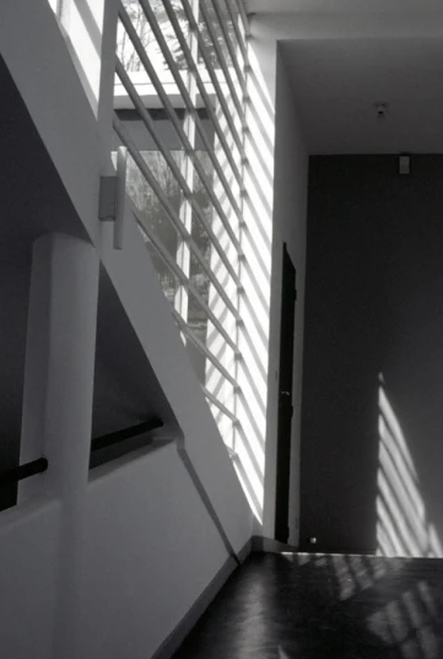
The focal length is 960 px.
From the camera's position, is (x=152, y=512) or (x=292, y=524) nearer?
(x=152, y=512)

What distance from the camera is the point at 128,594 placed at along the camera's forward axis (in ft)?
9.48

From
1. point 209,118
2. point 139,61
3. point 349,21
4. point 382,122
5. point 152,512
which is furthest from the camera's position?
point 382,122

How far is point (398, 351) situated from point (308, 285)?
917 mm

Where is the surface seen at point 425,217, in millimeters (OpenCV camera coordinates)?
(1669, -916, 7940)

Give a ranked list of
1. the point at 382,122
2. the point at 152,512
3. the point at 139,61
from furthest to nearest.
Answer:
the point at 382,122 → the point at 152,512 → the point at 139,61

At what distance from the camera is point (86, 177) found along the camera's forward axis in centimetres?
229

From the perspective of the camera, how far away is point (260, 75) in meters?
5.33

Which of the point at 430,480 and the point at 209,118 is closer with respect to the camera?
the point at 209,118

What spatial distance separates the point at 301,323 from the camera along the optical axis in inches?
308

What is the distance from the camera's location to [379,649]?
3.62 m

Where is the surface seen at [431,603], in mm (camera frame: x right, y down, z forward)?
(964, 1257, 4450)

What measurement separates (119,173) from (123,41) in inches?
12.0

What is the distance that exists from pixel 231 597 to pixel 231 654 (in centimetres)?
91

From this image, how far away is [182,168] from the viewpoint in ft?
13.1

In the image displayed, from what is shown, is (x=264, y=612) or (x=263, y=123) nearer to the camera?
(x=264, y=612)

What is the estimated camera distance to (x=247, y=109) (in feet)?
17.4

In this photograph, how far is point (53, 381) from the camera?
7.50 feet

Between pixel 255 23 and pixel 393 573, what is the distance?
3562 millimetres

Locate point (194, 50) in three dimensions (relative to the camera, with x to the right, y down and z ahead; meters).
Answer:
(-0.08, -0.85, 2.95)

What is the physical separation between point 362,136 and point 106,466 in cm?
519

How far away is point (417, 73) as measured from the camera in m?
5.95

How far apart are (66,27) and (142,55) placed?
25 cm
